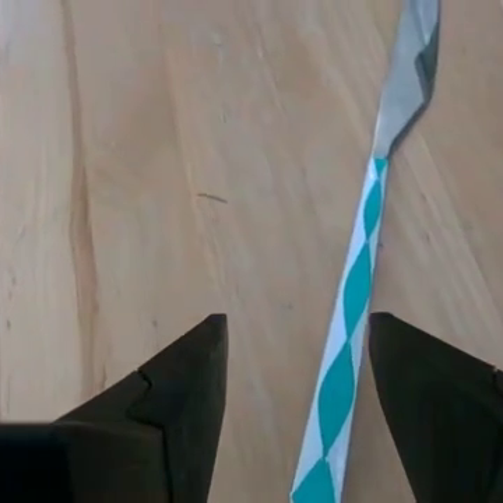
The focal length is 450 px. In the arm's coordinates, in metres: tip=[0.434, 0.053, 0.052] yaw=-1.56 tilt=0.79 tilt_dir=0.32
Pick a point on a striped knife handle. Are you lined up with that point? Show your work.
Striped knife handle: pixel (343, 377)
Going straight down, the gripper lands at: (323, 355)
Error right in the image ≈ 0.005 m
Error up in the image ≈ -0.008 m
Image right, in the arm's axes = (cos(yaw), sin(yaw)) = (cos(-1.56), sin(-1.56)) = (0.011, -1.000)
Image up, in the arm's axes = (-sin(yaw), cos(yaw)) = (1.000, 0.011)
Move = error right * image right + error up * image up = 0.005 * (0.011, -1.000) + (-0.008) * (1.000, 0.011) = (-0.008, -0.005) m
Goal = tip + move = (0.434, 0.053) + (-0.008, -0.005) = (0.426, 0.048) m
Length of the move = sqrt((-0.008)^2 + (-0.005)^2) = 0.009 m
Lined up (within 0.02 m)? 0.009 < 0.02, so yes
